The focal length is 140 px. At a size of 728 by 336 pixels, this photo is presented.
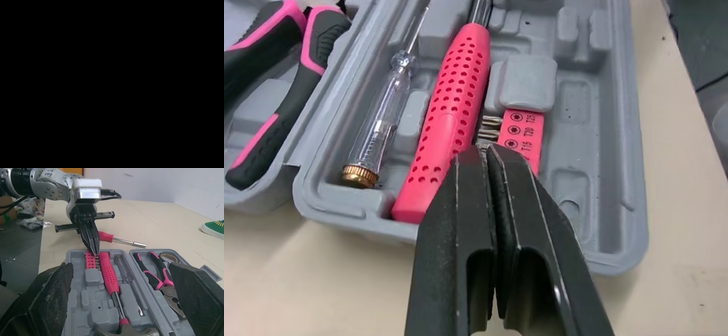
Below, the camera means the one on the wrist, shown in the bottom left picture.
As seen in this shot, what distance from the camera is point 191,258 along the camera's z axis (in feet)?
1.125

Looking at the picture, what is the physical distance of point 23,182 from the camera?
0.929 feet

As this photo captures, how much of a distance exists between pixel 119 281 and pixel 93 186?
0.155 metres

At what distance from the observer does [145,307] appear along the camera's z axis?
0.186 meters

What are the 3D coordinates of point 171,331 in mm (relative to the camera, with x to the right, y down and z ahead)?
(69, 92, 161)

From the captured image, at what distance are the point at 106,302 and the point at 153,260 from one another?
0.147 metres

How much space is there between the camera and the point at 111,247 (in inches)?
13.10

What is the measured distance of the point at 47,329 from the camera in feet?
0.196

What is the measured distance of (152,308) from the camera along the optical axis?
18.5cm

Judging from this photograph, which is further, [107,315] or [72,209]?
[72,209]

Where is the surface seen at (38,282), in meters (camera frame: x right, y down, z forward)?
(-0.035, 0.014, 0.065)

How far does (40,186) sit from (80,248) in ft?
0.502

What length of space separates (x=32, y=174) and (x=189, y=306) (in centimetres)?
34.3

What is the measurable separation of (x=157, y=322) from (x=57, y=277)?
5.82 inches

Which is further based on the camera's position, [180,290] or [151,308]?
[151,308]

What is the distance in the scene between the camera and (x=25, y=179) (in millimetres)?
280

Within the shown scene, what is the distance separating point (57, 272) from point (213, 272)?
0.280m

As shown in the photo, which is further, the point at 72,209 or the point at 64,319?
the point at 72,209

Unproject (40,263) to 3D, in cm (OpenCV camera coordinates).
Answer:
(-13.6, 1.9, 25.7)

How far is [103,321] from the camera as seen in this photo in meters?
0.165

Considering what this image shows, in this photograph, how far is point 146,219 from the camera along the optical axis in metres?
0.553

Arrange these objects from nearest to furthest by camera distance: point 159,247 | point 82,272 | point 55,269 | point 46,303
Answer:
point 46,303 → point 55,269 → point 82,272 → point 159,247

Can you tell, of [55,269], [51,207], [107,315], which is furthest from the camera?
[51,207]
